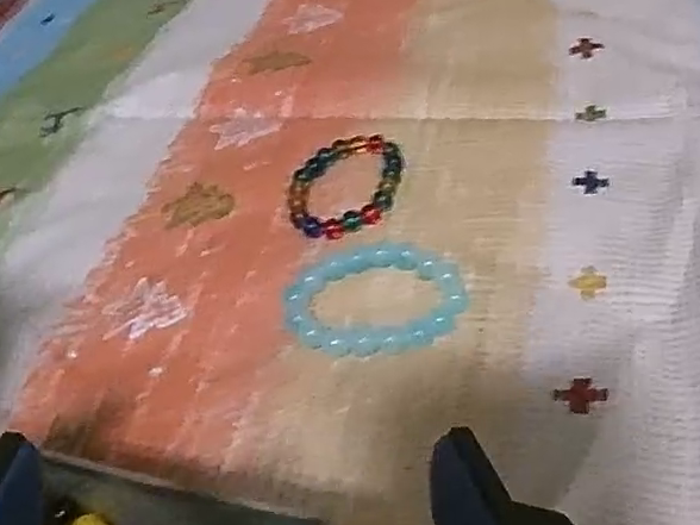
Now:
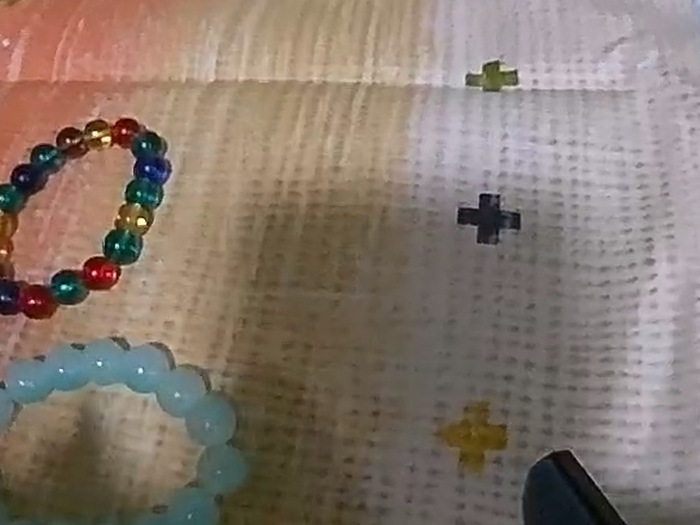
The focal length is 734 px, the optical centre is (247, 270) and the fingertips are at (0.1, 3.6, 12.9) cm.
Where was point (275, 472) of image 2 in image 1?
[483, 302]
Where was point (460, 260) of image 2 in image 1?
[576, 201]
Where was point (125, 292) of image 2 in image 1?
[386, 223]
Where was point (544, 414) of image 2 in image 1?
[628, 268]
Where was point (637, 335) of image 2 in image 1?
[674, 232]
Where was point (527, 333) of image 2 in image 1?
[617, 232]
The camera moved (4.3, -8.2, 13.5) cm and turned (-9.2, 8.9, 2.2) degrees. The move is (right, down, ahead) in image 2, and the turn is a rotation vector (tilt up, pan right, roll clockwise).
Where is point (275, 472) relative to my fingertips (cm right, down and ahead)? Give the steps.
Same point in image 1: (483, 302)
Lens distortion: small
Without the rotation = (483, 302) rotated by (9.2, -8.9, -2.2) degrees = (362, 178)
Shift in y = 178 - 472 = -294 px
Pixels from centre = 178 - 270 = -92 px
Depth = (focal length * move down - pixels from centre * move ahead) / shift = (734 * (-8.2) - (-92) * 13.5) / (-294) = (-6018.8 - (-1242)) / (-294) = -4776.8 / (-294) = 16.2 cm
Right of the camera = (x - centre x) * depth / focal length = (275 - 247) * 16.2 / 734 = 0.6 cm
Down from the camera = (y - centre y) * depth / focal length = (472 - 270) * 16.2 / 734 = 4.5 cm
From the fingertips = (right, down, depth) - fingertips = (0.6, 4.5, 16.2) - (0.1, 3.6, 12.9) = (0.5, 0.9, 3.3) cm
Would closing now pinch that exact spot? no
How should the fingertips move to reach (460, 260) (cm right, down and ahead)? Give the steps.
Same point in image 1: (576, 201)
Lens distortion: significant, but it mostly cancels in the depth
Without the rotation = (576, 201) rotated by (9.2, -8.9, -2.2) degrees = (449, 76)
Shift in y = 76 - 260 = -184 px
Pixels from centre = 76 - 270 = -194 px
Depth = (focal length * move down - pixels from centre * move ahead) / shift = (734 * (-8.2) - (-194) * 13.5) / (-184) = (-6018.8 - (-2619)) / (-184) = -3399.8 / (-184) = 18.5 cm
Right of the camera = (x - centre x) * depth / focal length = (460 - 247) * 18.5 / 734 = 5.4 cm
Down from the camera = (y - centre y) * depth / focal length = (260 - 270) * 18.5 / 734 = -0.3 cm
From the fingertips = (right, down, depth) - fingertips = (5.4, -0.3, 18.5) - (0.1, 3.6, 12.9) = (5.3, -3.9, 5.6) cm
Would closing now pinch that exact spot? no
